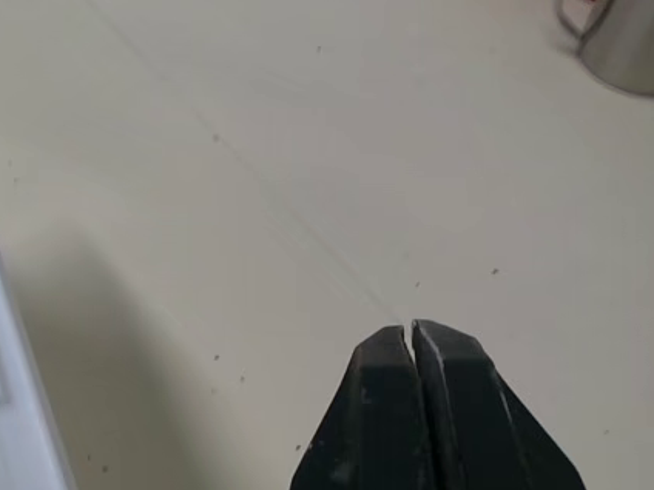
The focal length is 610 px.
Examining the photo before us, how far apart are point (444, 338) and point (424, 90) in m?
0.321

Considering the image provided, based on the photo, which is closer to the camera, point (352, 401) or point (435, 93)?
point (352, 401)

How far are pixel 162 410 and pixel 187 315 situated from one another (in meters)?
0.042

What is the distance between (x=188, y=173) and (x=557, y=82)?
0.825 ft

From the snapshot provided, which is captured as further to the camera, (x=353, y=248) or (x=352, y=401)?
(x=353, y=248)

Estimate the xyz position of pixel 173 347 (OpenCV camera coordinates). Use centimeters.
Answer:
(-5.9, 4.0, 23.5)

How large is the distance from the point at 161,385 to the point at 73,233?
0.089m

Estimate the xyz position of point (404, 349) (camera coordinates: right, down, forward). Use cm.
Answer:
(1.1, 1.4, 8.1)

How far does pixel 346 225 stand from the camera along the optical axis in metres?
0.291

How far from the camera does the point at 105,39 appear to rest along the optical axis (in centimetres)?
38.0

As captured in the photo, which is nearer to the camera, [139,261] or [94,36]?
[139,261]

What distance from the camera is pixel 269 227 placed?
0.933 feet

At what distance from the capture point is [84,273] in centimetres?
25.6

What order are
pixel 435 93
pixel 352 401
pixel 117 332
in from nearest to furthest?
pixel 352 401 < pixel 117 332 < pixel 435 93

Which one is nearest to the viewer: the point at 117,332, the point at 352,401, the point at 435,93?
the point at 352,401

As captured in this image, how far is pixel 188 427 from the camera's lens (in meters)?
0.213

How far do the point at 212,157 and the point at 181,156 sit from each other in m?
0.015

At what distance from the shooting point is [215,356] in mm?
234

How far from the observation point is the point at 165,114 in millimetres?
335

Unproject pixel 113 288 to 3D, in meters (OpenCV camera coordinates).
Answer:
(-0.087, 0.018, 0.252)

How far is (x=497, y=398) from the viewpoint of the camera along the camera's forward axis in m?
0.071

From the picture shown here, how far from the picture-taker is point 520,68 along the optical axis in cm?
41.0

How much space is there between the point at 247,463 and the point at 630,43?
0.353 meters
